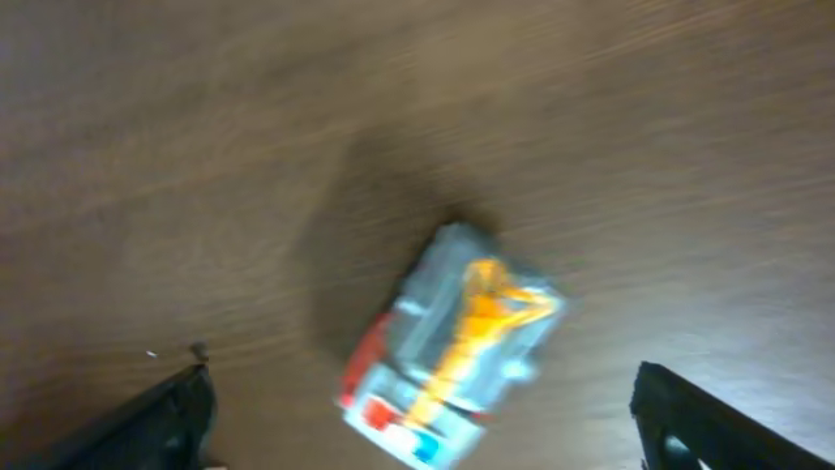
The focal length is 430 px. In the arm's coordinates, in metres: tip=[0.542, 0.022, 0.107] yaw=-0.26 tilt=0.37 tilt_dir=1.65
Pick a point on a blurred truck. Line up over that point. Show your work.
Blurred truck: pixel (450, 345)
Spot straight below the gripper: (437, 312)
Gap right in the image ≈ 0.005 m
Gap up in the image ≈ -0.012 m
Image right, in the arm's axes = (cos(yaw), sin(yaw)) = (cos(-0.26), sin(-0.26)) = (0.966, -0.257)
Image up, in the arm's axes = (-sin(yaw), cos(yaw)) = (0.257, 0.966)
Move = gap right · image right + gap up · image up = 0.005 · (0.966, -0.257) + (-0.012) · (0.257, 0.966) = (0.002, -0.013) m
Goal = tip + move = (0.542, 0.022) + (0.002, -0.013) = (0.544, 0.009) m
Distance to move = √(0.002² + (-0.013)²) = 0.013 m
Lined up to begin with (within 0.02 m)? 0.013 < 0.02, so yes
